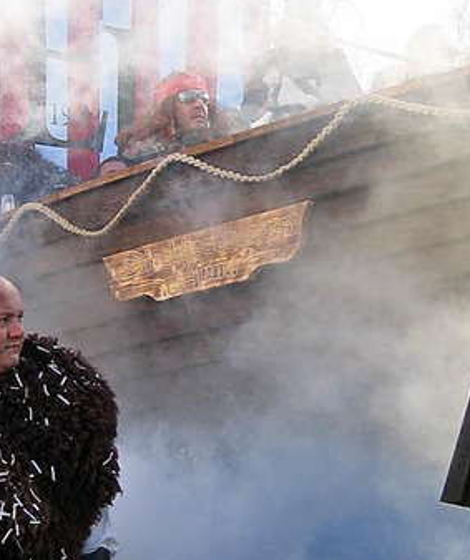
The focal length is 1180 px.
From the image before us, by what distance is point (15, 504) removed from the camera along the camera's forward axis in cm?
278

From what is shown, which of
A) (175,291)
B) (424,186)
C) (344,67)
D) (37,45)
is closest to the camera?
(424,186)

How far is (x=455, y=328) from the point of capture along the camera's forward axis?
14.9 feet

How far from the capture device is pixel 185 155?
5.13 meters

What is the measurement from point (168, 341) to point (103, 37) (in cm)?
561

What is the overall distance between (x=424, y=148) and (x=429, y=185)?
14cm

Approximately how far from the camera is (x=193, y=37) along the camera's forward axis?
11109 mm

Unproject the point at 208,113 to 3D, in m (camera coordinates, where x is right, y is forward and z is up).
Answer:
(-0.16, 6.92, 0.98)

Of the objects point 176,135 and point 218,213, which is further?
point 176,135

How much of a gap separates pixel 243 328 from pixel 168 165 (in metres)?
0.79

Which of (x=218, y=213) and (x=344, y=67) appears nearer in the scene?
(x=218, y=213)

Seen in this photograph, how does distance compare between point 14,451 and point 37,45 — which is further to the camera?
point 37,45

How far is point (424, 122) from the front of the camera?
4.36 metres

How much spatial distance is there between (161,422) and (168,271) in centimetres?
85

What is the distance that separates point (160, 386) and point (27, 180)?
3.70 meters

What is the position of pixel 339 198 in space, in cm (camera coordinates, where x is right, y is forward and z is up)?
(42, 473, 33)

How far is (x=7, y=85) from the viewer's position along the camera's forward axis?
9.96 meters

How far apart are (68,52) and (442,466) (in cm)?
667

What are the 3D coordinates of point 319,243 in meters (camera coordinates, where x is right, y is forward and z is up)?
(0.35, 4.85, 0.15)

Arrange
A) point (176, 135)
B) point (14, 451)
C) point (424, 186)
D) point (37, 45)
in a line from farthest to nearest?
point (37, 45) > point (176, 135) > point (424, 186) > point (14, 451)

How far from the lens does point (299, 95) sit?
8.87 meters

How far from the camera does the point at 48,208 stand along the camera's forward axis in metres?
6.07

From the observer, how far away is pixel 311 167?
477cm
